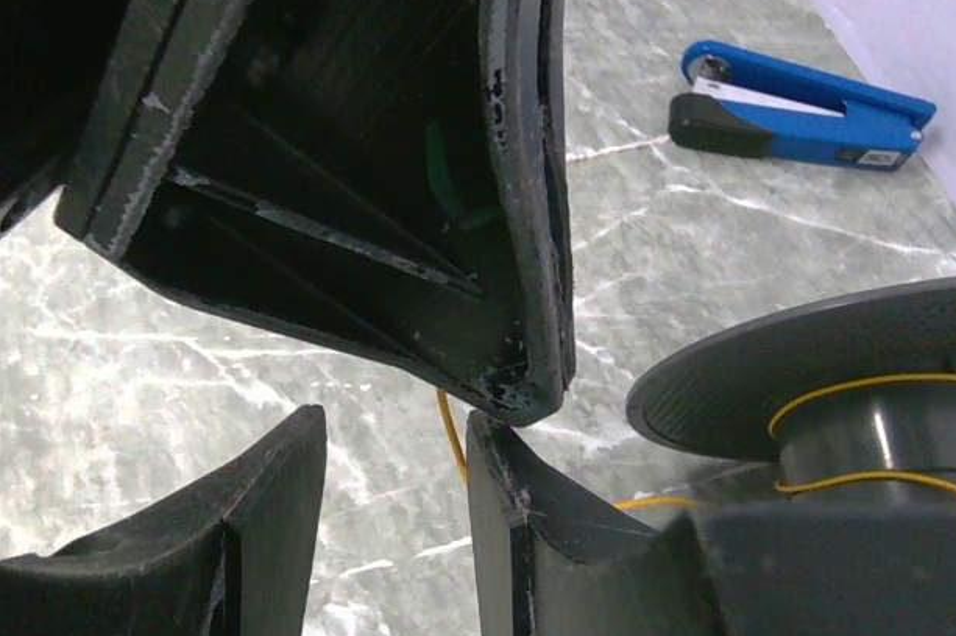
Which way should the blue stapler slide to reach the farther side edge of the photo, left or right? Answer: left
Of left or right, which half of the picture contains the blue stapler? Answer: right
